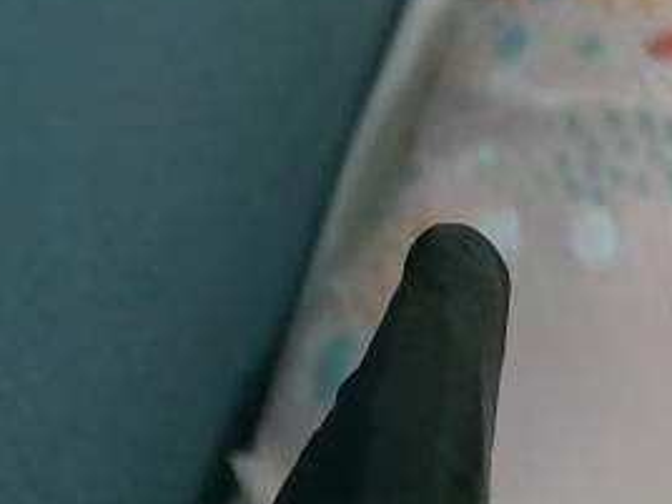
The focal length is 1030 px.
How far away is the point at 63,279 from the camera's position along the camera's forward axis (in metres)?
0.32

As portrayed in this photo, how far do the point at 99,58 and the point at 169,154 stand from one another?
0.201 feet

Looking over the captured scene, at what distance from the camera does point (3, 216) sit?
28.8 cm

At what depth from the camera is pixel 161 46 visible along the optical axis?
1.218 feet

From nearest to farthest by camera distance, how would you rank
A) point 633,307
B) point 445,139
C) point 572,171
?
point 633,307, point 572,171, point 445,139

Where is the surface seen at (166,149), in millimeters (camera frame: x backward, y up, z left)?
(-381, 38, 60)

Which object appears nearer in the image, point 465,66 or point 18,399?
point 18,399

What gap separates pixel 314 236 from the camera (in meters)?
0.56

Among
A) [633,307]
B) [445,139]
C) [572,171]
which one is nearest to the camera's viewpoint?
[633,307]

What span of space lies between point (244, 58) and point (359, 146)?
0.16 m

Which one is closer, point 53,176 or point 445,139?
point 53,176

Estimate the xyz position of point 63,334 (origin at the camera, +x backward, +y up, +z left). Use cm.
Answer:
(-32.2, -2.4, 7.9)

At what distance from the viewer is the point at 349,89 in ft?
2.03

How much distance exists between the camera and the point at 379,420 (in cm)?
7.3

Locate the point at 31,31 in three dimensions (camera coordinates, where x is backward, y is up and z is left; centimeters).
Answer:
(-29.4, 6.2, 8.3)

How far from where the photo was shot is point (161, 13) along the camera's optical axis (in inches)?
14.56

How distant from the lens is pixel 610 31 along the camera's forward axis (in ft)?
1.29

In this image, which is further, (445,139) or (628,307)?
(445,139)

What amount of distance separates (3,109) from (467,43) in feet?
0.79

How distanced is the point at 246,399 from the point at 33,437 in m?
0.17

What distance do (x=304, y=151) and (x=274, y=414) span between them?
0.711ft

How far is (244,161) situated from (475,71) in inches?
4.26

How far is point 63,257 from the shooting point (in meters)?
0.32
